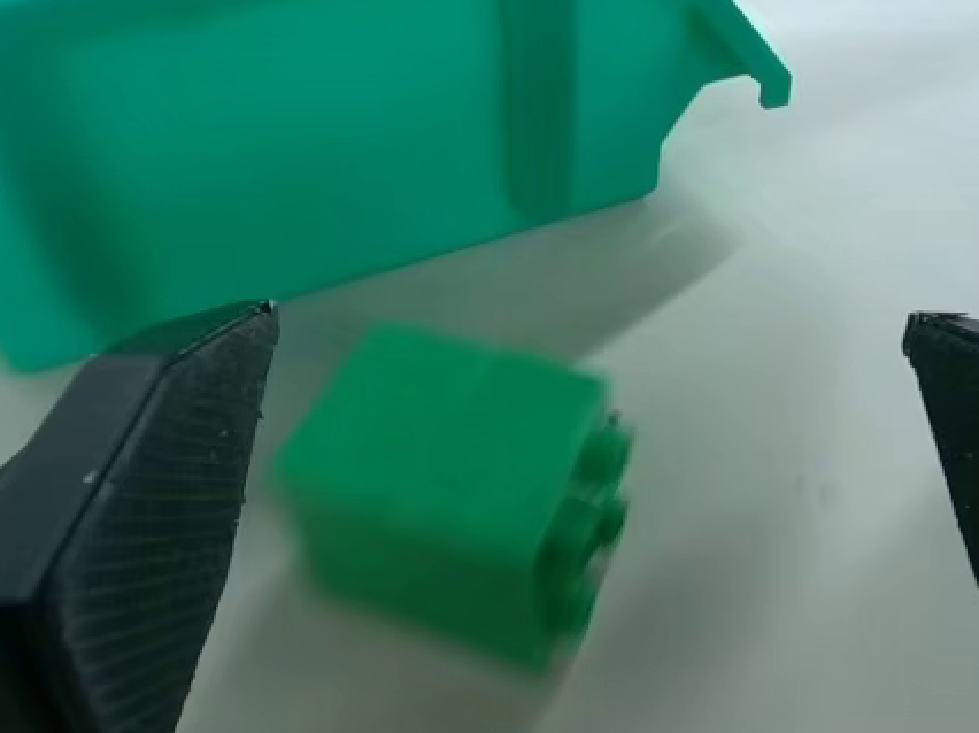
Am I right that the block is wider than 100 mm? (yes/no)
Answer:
no
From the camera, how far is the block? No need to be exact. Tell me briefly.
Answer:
Roughly 129 mm.
